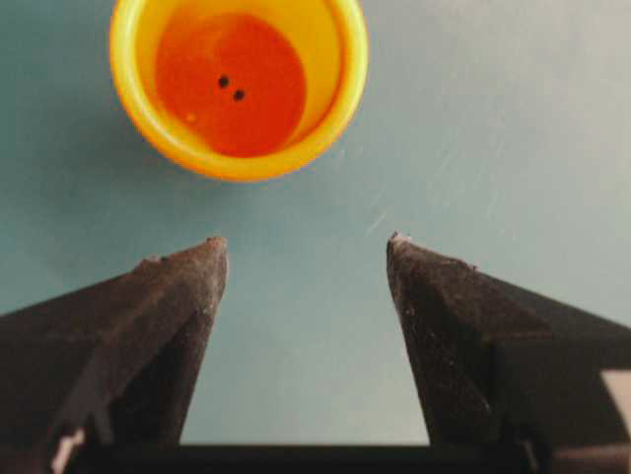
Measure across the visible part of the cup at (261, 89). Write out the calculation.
True size ≈ 6.3 cm
Endpoints: (116, 89), (362, 89)
Apparent size = 362 - 116 = 246 px
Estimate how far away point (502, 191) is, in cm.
24.2
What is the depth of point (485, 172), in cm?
24.1
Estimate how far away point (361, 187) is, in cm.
23.4
